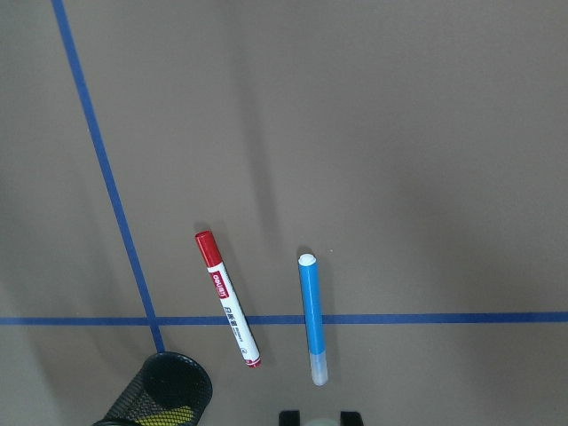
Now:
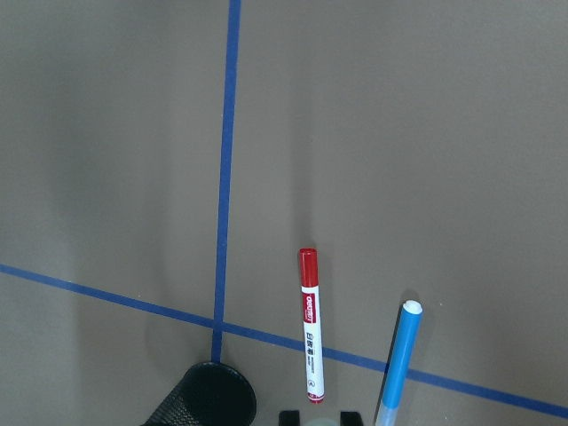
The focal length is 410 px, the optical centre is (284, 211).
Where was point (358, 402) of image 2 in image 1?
[294, 356]
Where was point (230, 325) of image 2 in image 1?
[162, 318]
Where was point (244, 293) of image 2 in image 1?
[164, 286]
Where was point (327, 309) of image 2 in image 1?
[239, 280]
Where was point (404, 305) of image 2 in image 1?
[299, 260]
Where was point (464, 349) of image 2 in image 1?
[364, 284]
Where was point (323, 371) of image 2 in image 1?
[252, 337]
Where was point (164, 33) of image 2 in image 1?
[12, 67]
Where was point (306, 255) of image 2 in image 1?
[201, 238]
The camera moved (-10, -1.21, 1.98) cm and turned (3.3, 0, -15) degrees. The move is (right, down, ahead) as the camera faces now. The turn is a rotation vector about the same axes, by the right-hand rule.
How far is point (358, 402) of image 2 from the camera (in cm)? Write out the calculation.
Same point in image 1: (294, 356)
Lens distortion: small
Corrected for the turn = (294, 356) rotated by (-3.3, 0, 15) degrees = (252, 380)
Shift in x = 252 − 358 = -106 px
Pixels from centre = 252 − 284 = -32 px
Depth = (focal length × move right − pixels from centre × move ahead) ÷ shift = (410 × (-10) − (-32) × 1.98) ÷ (-106) = (-4100 − (-63.36)) ÷ (-106) = -4036.64 ÷ (-106) = 38.1 cm
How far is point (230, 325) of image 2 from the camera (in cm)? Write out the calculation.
Same point in image 1: (162, 318)
Lens distortion: small
Corrected for the turn = (162, 318) rotated by (-3.3, 0, 15) degrees = (133, 307)
Shift in x = 133 − 230 = -97 px
Pixels from centre = 133 − 284 = -151 px
Depth = (focal length × move right − pixels from centre × move ahead) ÷ shift = (410 × (-10) − (-151) × 1.98) ÷ (-97) = (-4100 − (-298.98)) ÷ (-97) = -3801.02 ÷ (-97) = 39.2 cm
